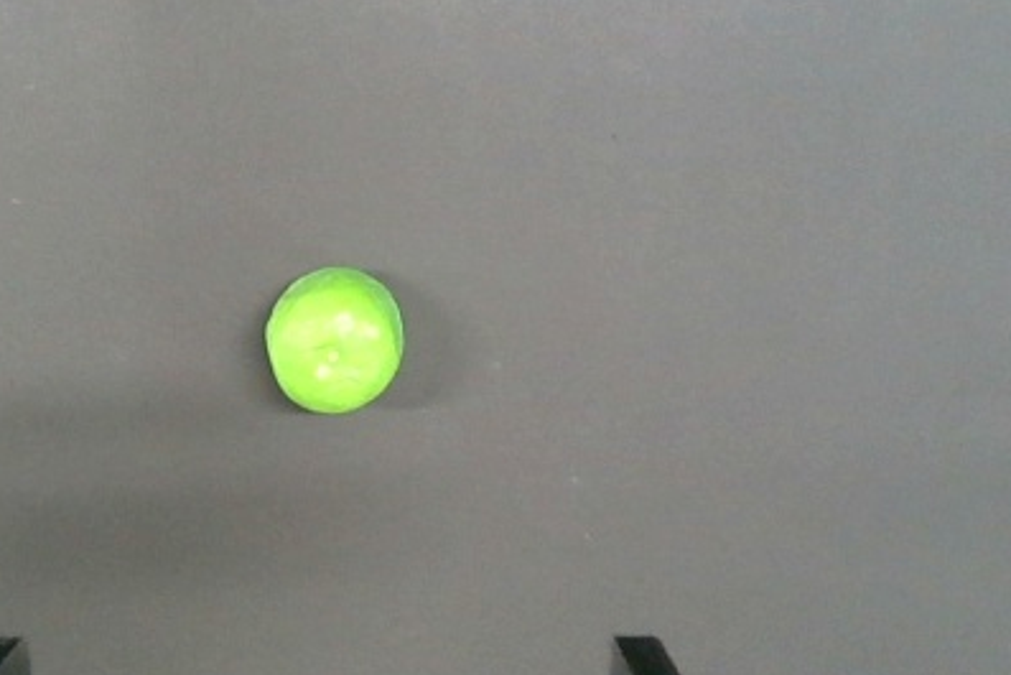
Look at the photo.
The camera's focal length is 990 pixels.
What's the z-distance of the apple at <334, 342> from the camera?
roughly 51.3 cm
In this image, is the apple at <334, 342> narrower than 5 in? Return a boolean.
true
